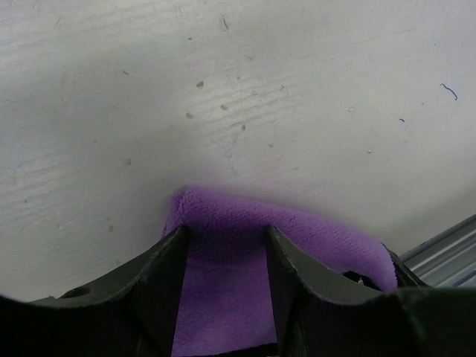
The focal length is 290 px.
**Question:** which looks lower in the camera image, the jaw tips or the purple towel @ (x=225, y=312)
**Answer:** The purple towel @ (x=225, y=312).

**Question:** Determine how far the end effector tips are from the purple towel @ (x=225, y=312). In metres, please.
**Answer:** 0.061 m.

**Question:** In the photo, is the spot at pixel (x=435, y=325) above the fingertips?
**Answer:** No.

